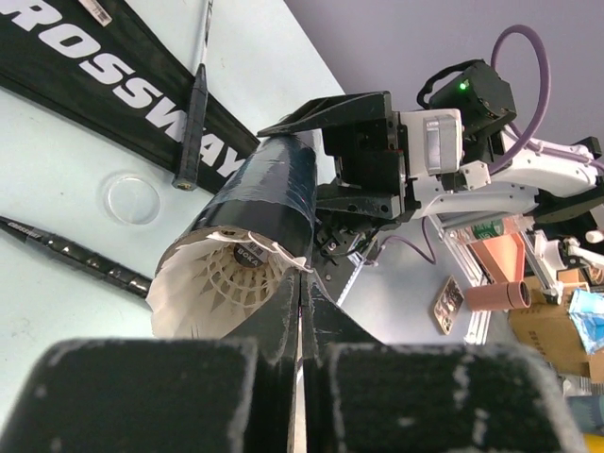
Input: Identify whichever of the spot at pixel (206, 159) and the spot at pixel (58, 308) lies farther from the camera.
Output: Of the spot at pixel (206, 159) and the spot at pixel (58, 308), the one sitting further away is the spot at pixel (206, 159).
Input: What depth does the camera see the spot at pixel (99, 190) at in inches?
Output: In this image, the depth of the spot at pixel (99, 190) is roughly 16.5 inches.
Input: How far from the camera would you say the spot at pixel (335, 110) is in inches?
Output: The distance from the camera to the spot at pixel (335, 110) is 13.0 inches.
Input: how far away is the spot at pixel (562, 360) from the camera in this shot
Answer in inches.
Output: Looking through the camera, the spot at pixel (562, 360) is about 115.7 inches away.
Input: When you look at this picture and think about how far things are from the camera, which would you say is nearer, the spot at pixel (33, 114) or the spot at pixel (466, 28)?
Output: Out of the spot at pixel (33, 114) and the spot at pixel (466, 28), closest to the camera is the spot at pixel (33, 114).
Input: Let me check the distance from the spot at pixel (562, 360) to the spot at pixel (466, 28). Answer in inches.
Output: The estimated distance from the spot at pixel (466, 28) to the spot at pixel (562, 360) is 126.6 inches.
